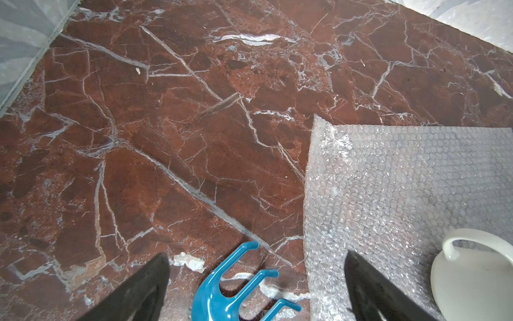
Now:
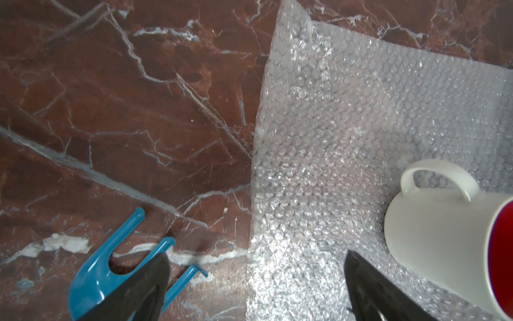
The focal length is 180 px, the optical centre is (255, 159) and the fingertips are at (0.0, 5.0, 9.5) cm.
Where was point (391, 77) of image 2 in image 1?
[398, 151]
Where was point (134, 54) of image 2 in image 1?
[252, 126]
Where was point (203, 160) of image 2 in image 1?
[292, 209]
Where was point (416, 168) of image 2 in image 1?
[456, 237]
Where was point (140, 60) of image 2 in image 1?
[255, 130]
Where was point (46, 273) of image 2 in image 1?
[171, 285]
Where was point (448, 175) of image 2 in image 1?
[490, 245]
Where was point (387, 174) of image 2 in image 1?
[415, 236]
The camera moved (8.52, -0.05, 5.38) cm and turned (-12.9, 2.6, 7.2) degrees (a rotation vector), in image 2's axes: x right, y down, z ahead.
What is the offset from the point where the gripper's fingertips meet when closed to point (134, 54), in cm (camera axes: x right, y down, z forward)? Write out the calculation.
Same point in image 1: (252, 126)
Lens distortion: small
With the camera's turn undone = (252, 126) rotated by (12.9, -2.6, -7.2) degrees = (236, 83)
Shift in x = 236 − 134 = 102 px
Pixels from centre = 236 − 255 = -19 px
Depth = (focal length × move right − pixels from centre × move ahead) ÷ shift = (180 × 8.52 − (-19) × 5.38) ÷ 102 = (1533.6 − (-102.22)) ÷ 102 = 1635.82 ÷ 102 = 16.0 cm
Right of the camera ≈ -10.8 cm
Down from the camera ≈ -8.7 cm
Offset = (right, down, depth) − fingertips = (-10.8, -8.7, 16.0) − (0.0, 5.0, 9.5) = (-10.8, -13.7, 6.5) cm
Between the fingers? no
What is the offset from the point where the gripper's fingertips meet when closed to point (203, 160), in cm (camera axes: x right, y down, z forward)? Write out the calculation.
Same point in image 1: (292, 209)
Lens distortion: small
With the camera's turn undone = (292, 209) rotated by (12.9, -2.6, -7.2) degrees = (286, 163)
Shift in x = 286 − 203 = 83 px
Pixels from centre = 286 − 255 = 31 px
Depth = (focal length × move right − pixels from centre × move ahead) ÷ shift = (180 × 8.52 − 31 × 5.38) ÷ 83 = (1533.6 − 166.78) ÷ 83 = 1366.82 ÷ 83 = 16.5 cm
Right of the camera = (x − centre x) × depth ÷ focal length = (203 − 255) × 16.5 ÷ 180 = -4.8 cm
Down from the camera = (y − centre y) × depth ÷ focal length = (160 − 159) × 16.5 ÷ 180 = 0.1 cm
Offset = (right, down, depth) − fingertips = (-4.8, 0.1, 16.5) − (0.0, 5.0, 9.5) = (-4.8, -4.9, 7.0) cm
Between the fingers? no
